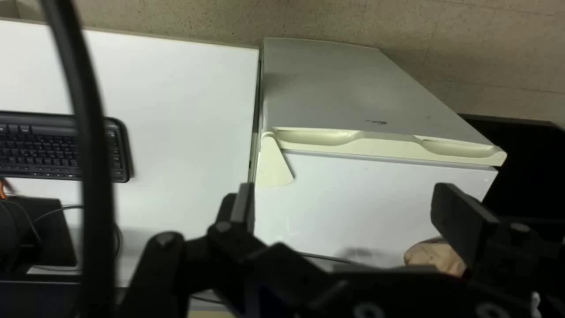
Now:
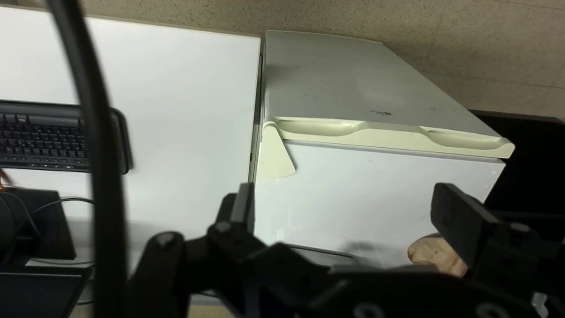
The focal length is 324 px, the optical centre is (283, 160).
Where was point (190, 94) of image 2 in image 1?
[189, 104]
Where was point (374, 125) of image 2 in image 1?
[370, 135]
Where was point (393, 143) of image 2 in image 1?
[389, 152]
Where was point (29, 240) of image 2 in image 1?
[31, 247]
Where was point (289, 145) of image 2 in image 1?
[287, 155]
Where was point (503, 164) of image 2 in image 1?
[496, 172]
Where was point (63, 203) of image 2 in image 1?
[65, 211]
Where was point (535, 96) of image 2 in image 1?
[530, 101]
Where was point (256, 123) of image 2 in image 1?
[254, 132]
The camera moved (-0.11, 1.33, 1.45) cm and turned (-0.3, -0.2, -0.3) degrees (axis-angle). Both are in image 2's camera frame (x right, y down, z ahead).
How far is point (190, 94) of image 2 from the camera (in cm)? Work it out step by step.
Match in image 1: (189, 104)
Lens distortion: small
With the camera's turn undone = (189, 104) rotated by (0.3, 0.2, 0.3) degrees = (190, 102)
Disparity in y = 102 - 94 = 8 px, too small to triangulate
Depth: about 68.0 cm
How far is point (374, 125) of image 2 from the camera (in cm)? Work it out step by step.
Match in image 1: (370, 135)
Lens distortion: small
With the camera's turn undone = (370, 135) rotated by (0.3, 0.2, 0.3) degrees = (371, 134)
Disparity in y = 134 - 125 = 9 px, too small to triangulate
Depth: about 60.2 cm
